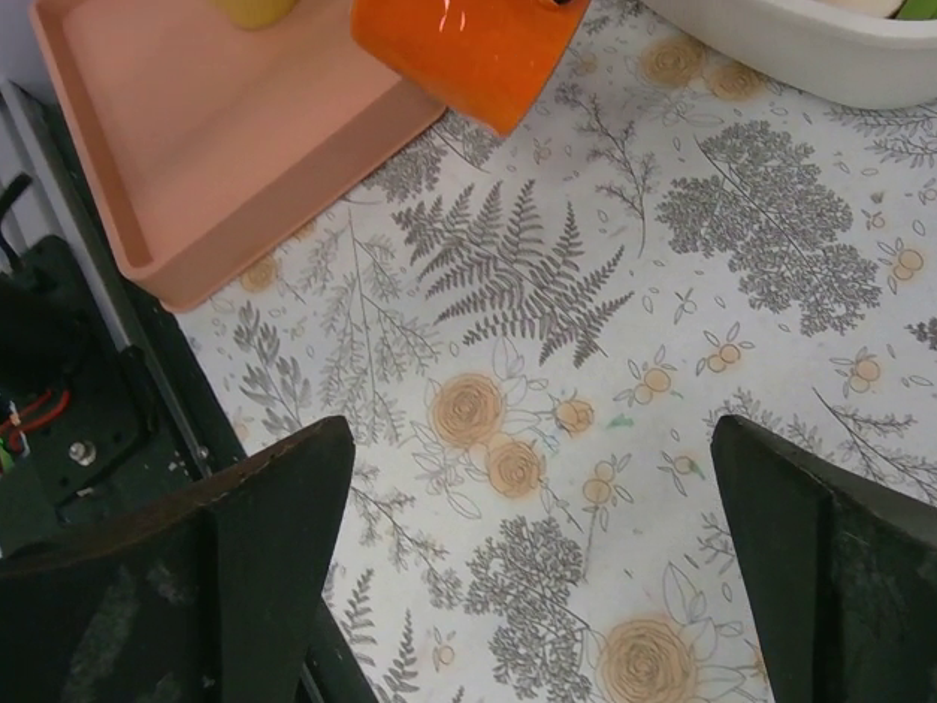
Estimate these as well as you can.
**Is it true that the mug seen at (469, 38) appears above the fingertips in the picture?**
yes

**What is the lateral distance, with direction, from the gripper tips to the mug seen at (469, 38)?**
2.6 centimetres to the left

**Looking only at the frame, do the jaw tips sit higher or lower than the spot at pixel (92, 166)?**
lower

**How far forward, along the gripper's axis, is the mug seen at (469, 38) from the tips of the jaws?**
about 18.2 centimetres

